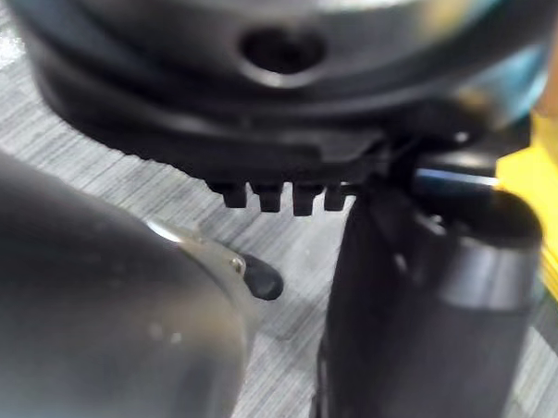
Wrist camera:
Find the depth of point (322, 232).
Approximately 59.1cm
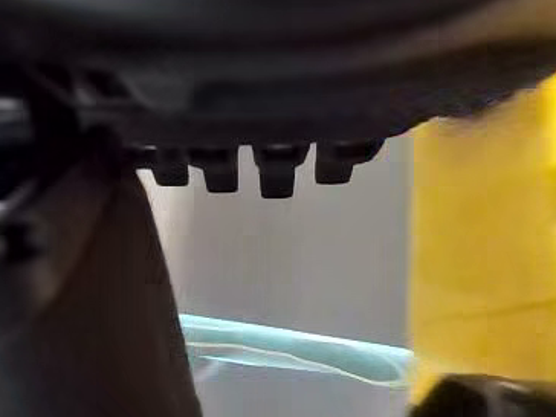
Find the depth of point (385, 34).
Approximately 5.4cm
